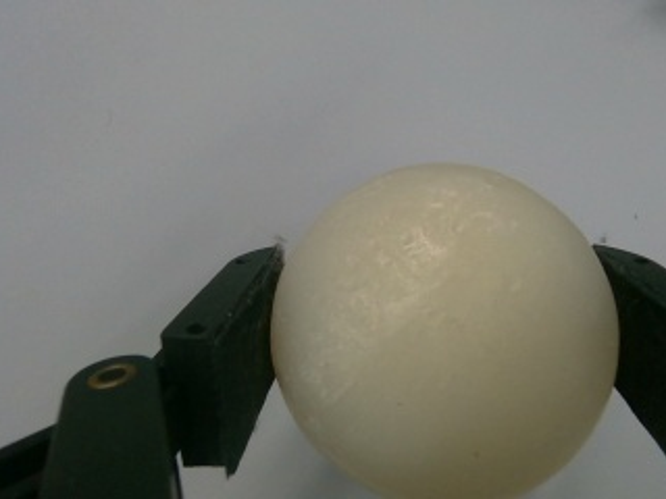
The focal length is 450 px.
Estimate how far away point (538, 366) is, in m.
0.071
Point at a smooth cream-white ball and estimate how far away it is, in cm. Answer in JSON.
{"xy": [446, 329], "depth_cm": 7.1}
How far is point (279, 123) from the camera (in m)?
0.193
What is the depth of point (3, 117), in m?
0.196
